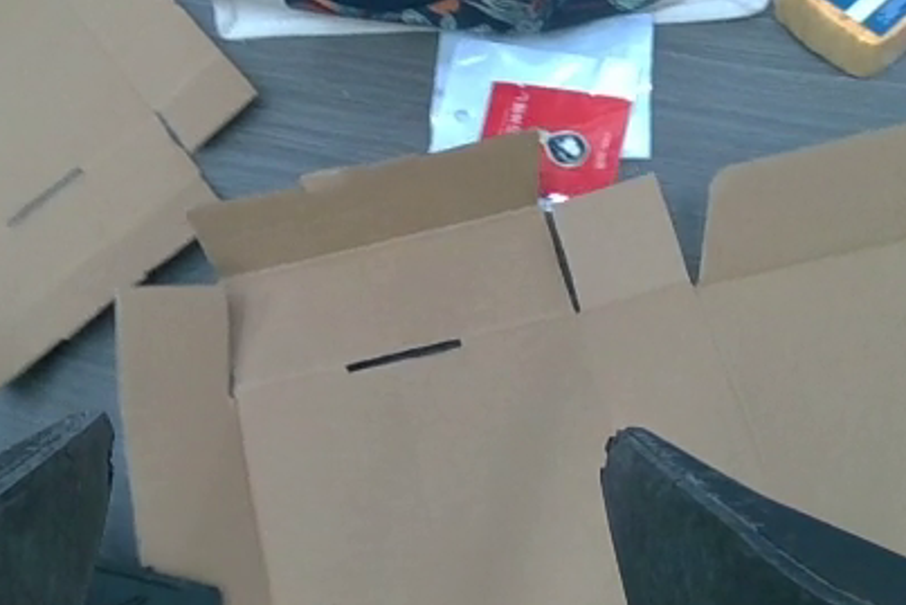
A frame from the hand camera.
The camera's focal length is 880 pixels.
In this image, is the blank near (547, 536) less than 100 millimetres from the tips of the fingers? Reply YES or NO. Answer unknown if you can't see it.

NO.

